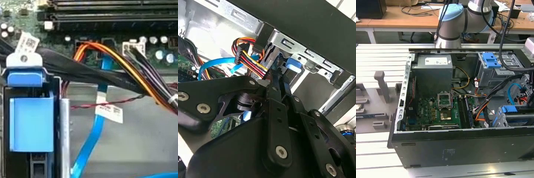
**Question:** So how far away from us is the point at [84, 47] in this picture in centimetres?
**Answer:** 27.7 cm from the camera.

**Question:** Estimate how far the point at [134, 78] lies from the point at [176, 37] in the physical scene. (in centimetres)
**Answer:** Looks like 7.8 cm.

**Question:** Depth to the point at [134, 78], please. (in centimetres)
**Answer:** About 26.1 cm.

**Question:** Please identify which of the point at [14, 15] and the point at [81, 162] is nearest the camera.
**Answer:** The point at [81, 162] is nearer the lens.

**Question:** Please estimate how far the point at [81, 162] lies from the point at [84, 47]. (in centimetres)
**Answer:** It comes to 9.0 cm.

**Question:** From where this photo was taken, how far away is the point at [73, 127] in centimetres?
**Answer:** Approximately 31.9 cm.

